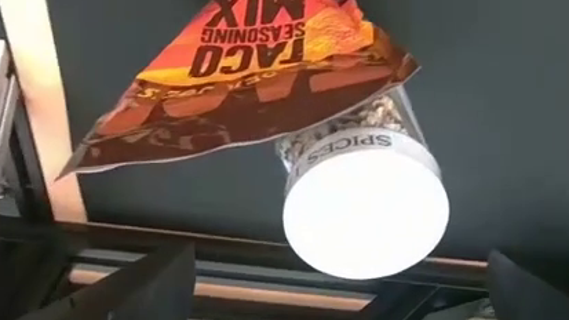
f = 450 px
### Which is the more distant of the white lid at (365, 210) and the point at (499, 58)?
It's the point at (499, 58).

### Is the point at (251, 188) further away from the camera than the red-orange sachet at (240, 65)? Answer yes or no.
Yes

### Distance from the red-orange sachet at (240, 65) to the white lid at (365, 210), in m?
Roughly 0.06 m in a straight line.

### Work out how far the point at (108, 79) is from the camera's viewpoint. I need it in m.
It's roughly 0.22 m from the lens.

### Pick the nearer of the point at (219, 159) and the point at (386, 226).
The point at (386, 226) is nearer the lens.

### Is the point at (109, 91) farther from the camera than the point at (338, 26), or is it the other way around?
That's the point at (109, 91).

